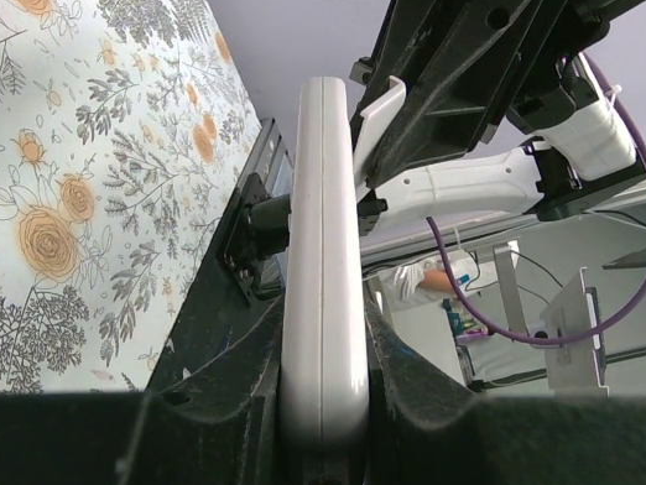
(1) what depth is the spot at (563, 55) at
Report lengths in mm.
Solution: 297mm.
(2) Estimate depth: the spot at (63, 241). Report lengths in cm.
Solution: 27.5cm.
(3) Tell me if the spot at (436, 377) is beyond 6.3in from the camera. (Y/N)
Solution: N.
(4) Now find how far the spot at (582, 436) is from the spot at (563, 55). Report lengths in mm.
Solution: 323mm.
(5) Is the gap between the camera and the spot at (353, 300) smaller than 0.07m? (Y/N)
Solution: N.
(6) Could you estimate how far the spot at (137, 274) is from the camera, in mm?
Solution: 335mm.
